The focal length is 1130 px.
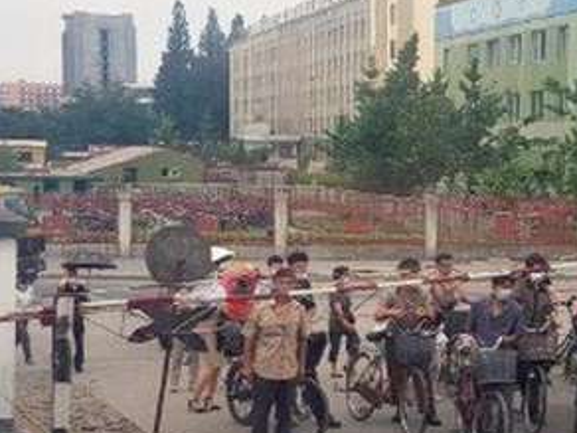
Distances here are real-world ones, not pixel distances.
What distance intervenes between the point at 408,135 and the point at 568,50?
408 inches

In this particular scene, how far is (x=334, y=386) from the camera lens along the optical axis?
12.9 m

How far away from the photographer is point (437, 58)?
2461 inches

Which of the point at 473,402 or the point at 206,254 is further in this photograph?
the point at 206,254

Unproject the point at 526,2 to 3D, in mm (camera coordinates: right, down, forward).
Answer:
(10470, -9448, 48977)

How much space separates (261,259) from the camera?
2876cm

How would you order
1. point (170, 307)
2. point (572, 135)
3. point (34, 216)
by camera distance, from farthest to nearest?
point (572, 135), point (34, 216), point (170, 307)

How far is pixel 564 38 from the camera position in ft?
150

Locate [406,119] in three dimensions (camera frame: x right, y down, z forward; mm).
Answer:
(4084, -3374, 39506)

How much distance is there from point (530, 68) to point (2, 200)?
2937 cm

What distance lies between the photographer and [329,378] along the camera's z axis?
1351 cm

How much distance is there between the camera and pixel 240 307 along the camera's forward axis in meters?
11.5

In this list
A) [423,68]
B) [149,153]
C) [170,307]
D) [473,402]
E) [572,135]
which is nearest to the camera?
[473,402]

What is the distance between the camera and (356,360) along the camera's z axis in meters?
11.7

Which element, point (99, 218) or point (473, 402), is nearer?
point (473, 402)

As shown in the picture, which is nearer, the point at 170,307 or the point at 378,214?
the point at 170,307

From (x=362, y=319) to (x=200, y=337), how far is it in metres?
6.97

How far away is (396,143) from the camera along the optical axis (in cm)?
4012

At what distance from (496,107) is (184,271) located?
2864 centimetres

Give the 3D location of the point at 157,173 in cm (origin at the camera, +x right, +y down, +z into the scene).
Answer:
(-526, -182, 4779)

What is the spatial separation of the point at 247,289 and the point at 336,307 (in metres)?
0.98

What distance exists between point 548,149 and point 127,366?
1009 inches

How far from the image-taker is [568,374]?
1133cm
